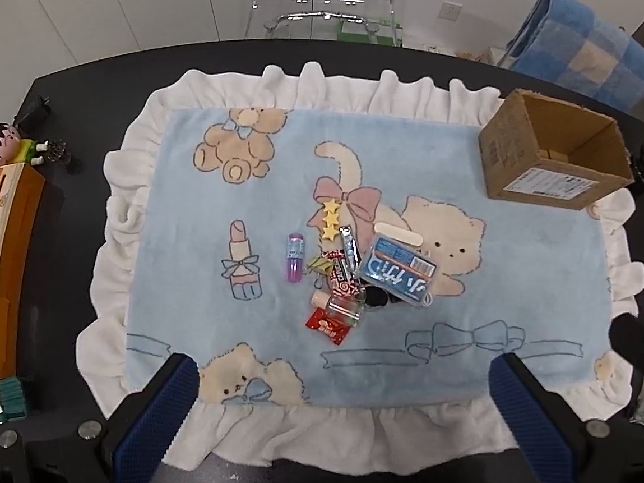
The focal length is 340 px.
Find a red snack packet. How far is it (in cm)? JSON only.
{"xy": [319, 320], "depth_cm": 35.5}
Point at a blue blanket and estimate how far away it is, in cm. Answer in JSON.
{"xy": [239, 178], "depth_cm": 39.0}
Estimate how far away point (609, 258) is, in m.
0.42
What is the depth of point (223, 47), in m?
0.46
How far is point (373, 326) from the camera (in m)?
0.37
